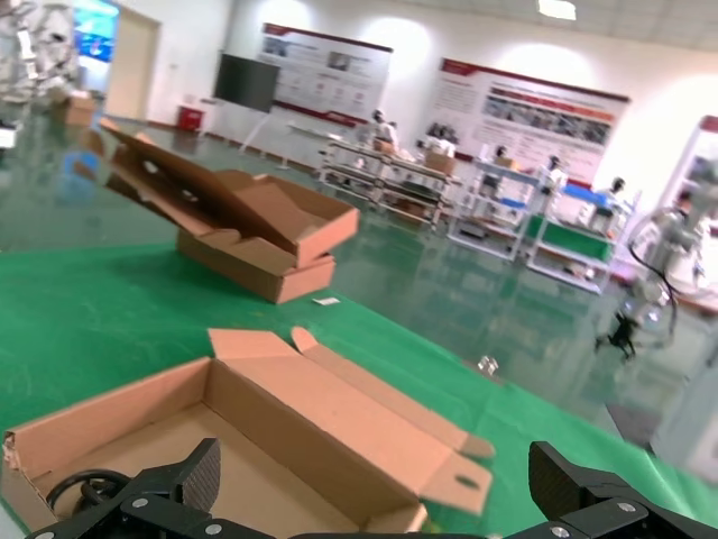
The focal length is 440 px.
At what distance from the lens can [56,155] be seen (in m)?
3.990

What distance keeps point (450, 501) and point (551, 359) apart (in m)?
2.726

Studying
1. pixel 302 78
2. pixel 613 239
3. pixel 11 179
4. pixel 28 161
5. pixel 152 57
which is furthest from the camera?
pixel 302 78

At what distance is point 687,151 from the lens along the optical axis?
4623mm

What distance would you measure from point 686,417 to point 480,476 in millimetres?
1258

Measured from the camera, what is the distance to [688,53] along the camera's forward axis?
4.601 metres

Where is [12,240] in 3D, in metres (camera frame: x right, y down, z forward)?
(-1.848, -0.160, 2.306)

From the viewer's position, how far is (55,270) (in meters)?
0.614

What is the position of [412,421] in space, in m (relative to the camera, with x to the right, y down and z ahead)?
(0.061, 0.180, 0.526)

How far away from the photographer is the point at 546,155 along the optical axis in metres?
5.244

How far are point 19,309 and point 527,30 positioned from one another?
6.069m

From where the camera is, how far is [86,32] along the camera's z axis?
16.223 feet

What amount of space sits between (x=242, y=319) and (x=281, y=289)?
92mm

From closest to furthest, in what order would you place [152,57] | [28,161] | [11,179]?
1. [11,179]
2. [28,161]
3. [152,57]

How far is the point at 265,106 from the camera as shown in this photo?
21.106 ft

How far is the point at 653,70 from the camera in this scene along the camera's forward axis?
4738 mm

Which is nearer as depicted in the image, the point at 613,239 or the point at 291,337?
the point at 291,337

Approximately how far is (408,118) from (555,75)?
1.869 metres

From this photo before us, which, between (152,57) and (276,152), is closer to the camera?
(152,57)

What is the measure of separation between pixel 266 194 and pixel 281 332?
0.202 m

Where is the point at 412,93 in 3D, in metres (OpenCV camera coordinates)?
(0.695, -2.405, 5.948)

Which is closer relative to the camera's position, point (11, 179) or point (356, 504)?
point (356, 504)

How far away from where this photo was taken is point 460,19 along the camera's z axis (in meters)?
5.570
